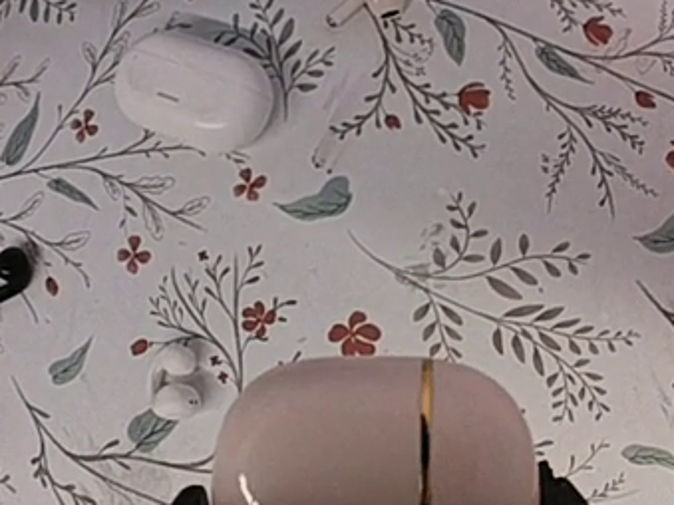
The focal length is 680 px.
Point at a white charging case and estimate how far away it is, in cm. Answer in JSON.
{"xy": [187, 88], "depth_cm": 23.8}
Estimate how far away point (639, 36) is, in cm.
23.3
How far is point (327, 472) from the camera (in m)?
0.076
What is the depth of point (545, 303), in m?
0.217
